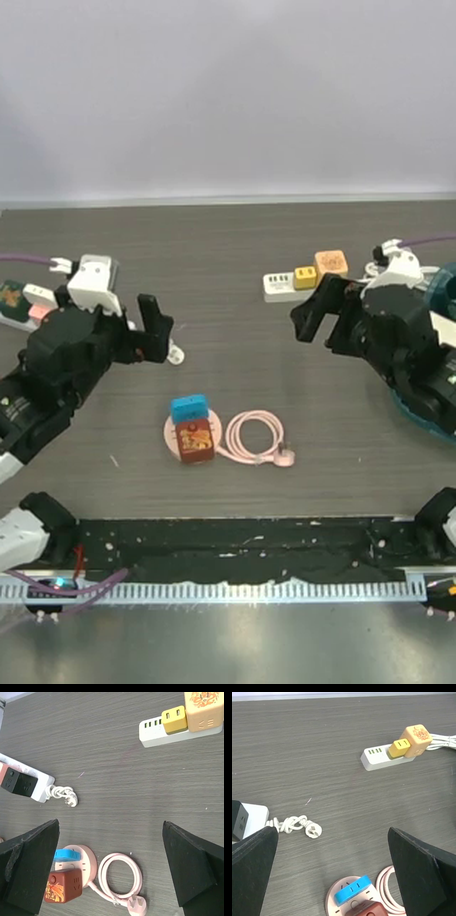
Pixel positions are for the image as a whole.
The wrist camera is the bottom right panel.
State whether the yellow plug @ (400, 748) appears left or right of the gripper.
right
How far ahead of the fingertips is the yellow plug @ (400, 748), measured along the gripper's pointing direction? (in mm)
320
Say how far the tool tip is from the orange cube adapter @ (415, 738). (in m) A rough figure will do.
0.41
